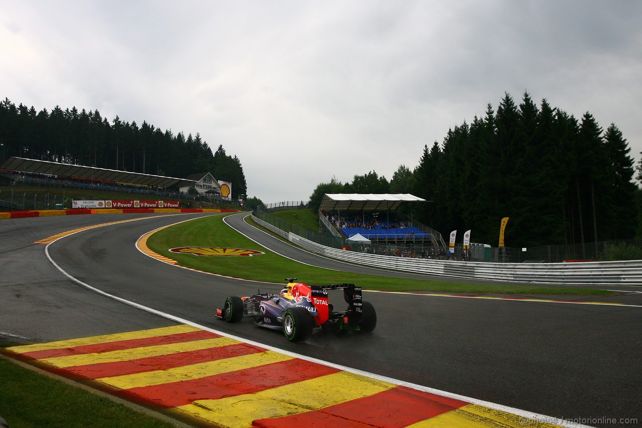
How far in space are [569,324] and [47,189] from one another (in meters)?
79.7

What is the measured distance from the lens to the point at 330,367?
20.3ft

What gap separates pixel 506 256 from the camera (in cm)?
2508

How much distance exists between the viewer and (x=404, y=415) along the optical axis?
14.6 ft

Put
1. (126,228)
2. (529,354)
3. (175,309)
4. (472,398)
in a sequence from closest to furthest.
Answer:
1. (472,398)
2. (529,354)
3. (175,309)
4. (126,228)

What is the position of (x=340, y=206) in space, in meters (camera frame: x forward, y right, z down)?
(62.88, 2.87, -1.12)

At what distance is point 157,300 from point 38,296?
3.54 m

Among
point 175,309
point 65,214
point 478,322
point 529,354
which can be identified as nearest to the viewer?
point 529,354

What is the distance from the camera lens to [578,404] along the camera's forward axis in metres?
4.58

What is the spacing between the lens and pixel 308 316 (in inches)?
305

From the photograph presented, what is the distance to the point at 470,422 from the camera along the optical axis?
424 centimetres

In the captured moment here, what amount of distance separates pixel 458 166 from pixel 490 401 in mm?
63288

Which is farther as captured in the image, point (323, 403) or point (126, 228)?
point (126, 228)

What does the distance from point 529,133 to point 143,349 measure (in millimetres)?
50122

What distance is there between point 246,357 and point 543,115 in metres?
50.7

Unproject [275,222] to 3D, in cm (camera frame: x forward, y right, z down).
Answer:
(5625, -604, 107)

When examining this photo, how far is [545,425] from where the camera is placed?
4105 millimetres

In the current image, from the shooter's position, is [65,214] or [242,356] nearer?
[242,356]

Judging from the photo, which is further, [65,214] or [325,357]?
[65,214]

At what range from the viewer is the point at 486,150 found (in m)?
50.7

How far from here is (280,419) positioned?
173 inches

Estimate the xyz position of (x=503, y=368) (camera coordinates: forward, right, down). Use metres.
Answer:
(5.88, 2.54, 2.14)

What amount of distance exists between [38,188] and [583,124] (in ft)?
264
